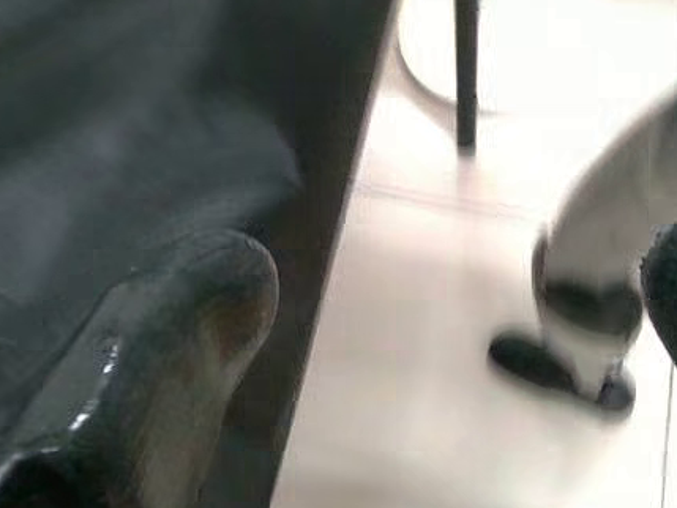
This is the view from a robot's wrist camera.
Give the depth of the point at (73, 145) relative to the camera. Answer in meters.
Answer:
0.164 m
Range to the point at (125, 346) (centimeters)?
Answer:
6.8 cm
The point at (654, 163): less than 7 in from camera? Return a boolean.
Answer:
false
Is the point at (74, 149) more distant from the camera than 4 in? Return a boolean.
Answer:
true
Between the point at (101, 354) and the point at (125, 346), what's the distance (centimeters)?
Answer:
0.2 cm
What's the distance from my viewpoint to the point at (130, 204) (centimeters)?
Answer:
16.3 cm
